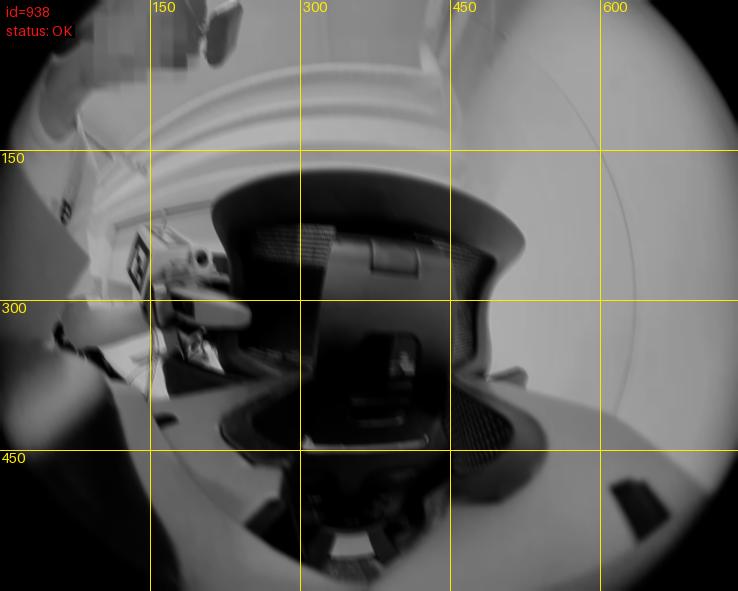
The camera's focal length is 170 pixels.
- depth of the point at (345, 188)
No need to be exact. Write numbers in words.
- Ten centimetres
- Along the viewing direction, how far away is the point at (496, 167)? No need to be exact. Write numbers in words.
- Seventy-two centimetres
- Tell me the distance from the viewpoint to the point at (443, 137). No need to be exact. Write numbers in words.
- Eighty-six centimetres
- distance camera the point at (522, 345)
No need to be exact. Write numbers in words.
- Fifty-six centimetres
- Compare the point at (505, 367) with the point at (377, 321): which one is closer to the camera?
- The point at (377, 321)
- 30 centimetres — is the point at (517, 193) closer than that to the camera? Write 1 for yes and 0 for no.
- 0
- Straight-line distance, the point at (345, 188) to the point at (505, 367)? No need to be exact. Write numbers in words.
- Ninety-one centimetres
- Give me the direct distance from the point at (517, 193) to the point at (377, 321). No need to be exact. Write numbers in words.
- Ninety-eight centimetres
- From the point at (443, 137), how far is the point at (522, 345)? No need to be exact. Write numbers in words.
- One hundred twenty-seven centimetres
